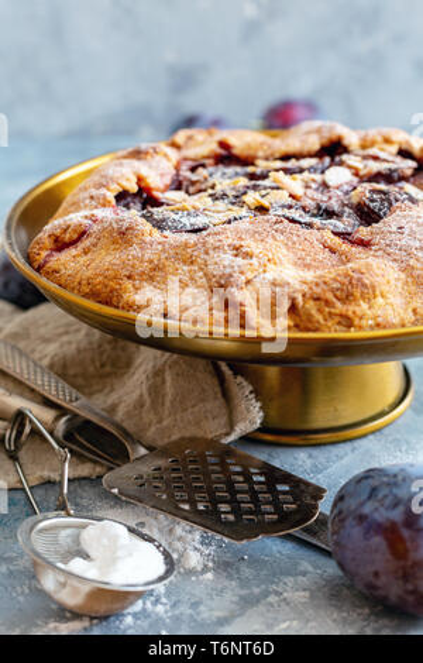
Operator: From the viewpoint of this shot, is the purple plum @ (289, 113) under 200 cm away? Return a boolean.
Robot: true
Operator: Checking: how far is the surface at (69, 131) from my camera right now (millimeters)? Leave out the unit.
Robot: 1205
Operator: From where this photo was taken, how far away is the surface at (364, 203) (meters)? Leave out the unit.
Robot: 0.598
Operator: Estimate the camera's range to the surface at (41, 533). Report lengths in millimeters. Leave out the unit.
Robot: 500
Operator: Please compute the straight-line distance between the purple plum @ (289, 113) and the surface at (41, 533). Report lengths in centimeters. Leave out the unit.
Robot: 59.5
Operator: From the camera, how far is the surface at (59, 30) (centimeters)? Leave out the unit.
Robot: 113.8
